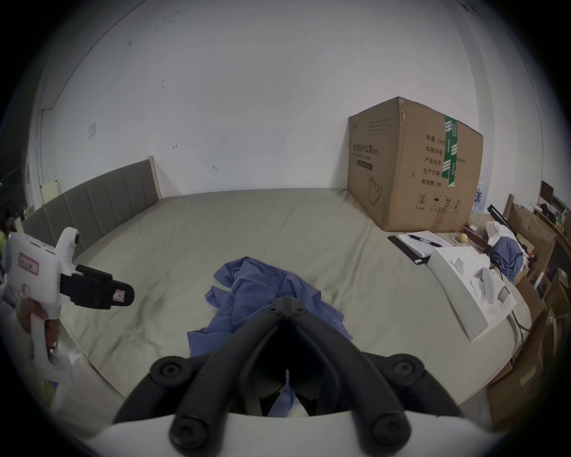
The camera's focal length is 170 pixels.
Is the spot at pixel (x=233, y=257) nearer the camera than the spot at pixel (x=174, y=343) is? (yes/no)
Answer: no
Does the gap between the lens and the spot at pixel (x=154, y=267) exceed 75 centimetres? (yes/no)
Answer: no
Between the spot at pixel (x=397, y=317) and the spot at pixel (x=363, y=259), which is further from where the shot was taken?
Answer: spot at pixel (x=363, y=259)
